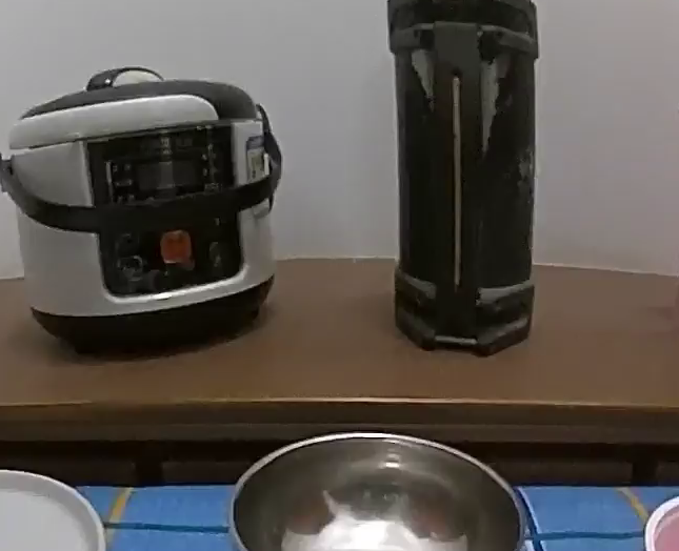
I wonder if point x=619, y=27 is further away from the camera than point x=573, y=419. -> Yes
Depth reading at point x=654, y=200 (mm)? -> 757 mm, roughly.
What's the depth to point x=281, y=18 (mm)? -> I'd estimate 708 mm.
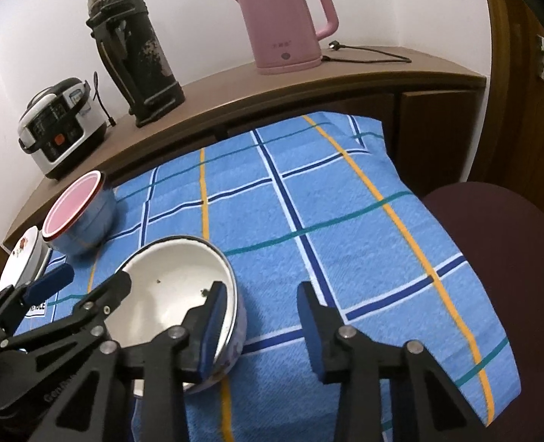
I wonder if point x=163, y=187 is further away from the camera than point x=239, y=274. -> Yes
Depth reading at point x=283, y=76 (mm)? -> 362 mm, roughly.
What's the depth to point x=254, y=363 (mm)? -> I'd estimate 122 mm.
